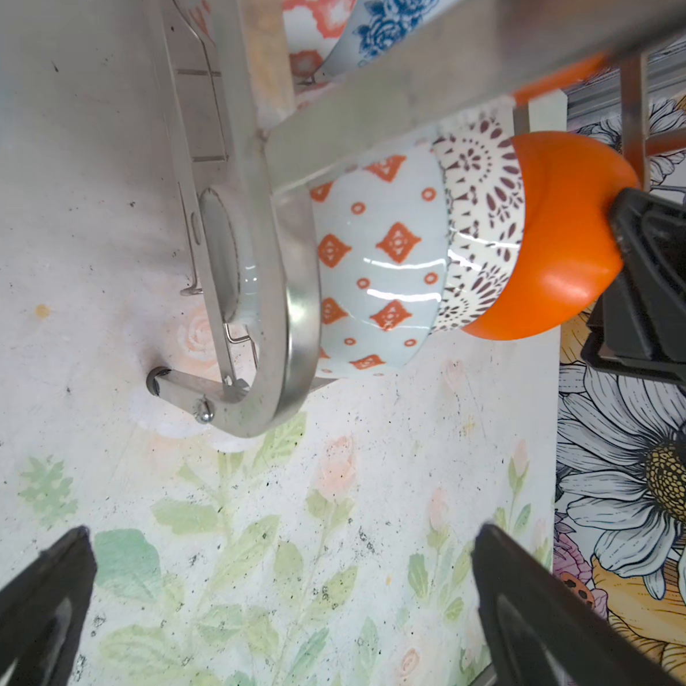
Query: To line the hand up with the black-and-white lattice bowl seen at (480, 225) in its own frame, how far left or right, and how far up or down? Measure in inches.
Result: right: 3.0 inches, then up: 2.1 inches
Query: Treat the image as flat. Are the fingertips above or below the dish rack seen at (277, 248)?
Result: below
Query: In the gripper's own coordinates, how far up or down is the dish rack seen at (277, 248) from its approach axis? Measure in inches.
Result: up: 2.5 inches
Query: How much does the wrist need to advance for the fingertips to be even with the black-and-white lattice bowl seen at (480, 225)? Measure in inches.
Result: 3.4 inches
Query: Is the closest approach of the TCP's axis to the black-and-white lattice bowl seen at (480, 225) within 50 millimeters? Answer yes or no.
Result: no
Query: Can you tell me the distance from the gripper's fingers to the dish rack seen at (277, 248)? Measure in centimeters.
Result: 6.8 centimeters
